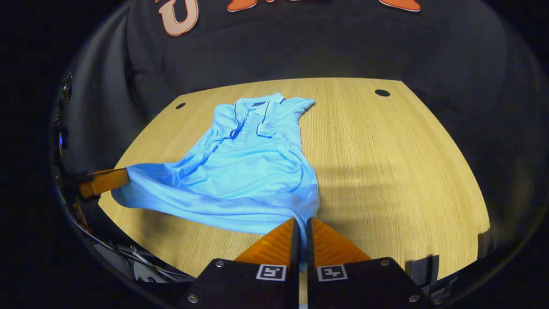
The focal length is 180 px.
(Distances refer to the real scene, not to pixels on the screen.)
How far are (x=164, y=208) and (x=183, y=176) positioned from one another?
123 mm

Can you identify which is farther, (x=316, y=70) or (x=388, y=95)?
(x=316, y=70)

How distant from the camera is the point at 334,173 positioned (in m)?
0.278

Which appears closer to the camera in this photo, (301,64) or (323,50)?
(323,50)

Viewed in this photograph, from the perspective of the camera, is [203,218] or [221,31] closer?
[203,218]

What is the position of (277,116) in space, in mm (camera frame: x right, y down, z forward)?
(7, -105, 414)

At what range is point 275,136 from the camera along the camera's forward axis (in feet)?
1.180

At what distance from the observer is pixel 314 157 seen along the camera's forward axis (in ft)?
1.026

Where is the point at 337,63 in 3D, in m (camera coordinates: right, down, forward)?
(0.210, -0.366, 0.494)

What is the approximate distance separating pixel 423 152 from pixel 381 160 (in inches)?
4.21

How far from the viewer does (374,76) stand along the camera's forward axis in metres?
0.493

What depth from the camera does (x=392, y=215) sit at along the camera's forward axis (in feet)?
0.642

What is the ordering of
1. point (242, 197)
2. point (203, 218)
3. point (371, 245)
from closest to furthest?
point (371, 245)
point (203, 218)
point (242, 197)

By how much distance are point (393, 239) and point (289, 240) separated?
0.181 metres

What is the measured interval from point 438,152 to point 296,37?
56.3 centimetres

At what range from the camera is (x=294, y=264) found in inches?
3.03

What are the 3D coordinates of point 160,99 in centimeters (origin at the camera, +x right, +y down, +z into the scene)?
(-63.0, -31.6, 72.4)

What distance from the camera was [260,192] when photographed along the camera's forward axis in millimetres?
273

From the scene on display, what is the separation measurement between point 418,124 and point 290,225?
1.353ft

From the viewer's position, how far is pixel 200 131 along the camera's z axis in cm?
46.4

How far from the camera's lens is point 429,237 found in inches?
5.66

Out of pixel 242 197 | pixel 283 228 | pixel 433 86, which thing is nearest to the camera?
pixel 283 228

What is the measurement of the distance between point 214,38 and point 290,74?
0.355 metres
